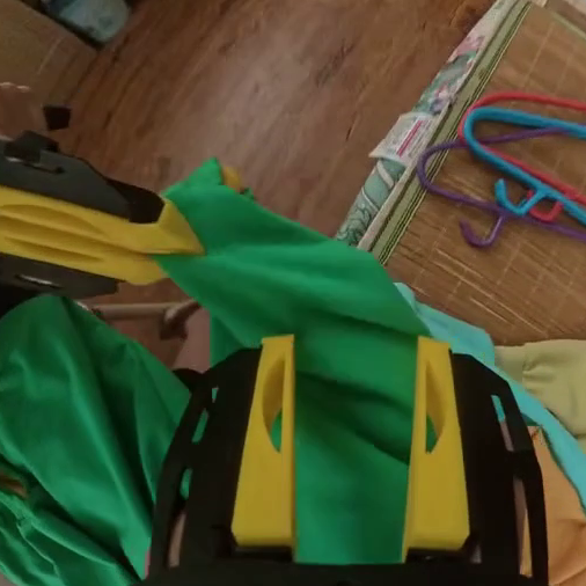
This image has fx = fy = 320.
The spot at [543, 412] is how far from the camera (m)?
The camera is 0.171m from the spot at [543, 412].
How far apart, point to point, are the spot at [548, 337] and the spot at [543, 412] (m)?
It comes to 0.084m.
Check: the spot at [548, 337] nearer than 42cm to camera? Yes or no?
Yes
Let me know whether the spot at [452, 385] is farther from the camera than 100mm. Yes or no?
No
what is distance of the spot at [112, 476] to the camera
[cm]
26.6cm or so.
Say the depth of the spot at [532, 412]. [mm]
Somewhere near 173mm.
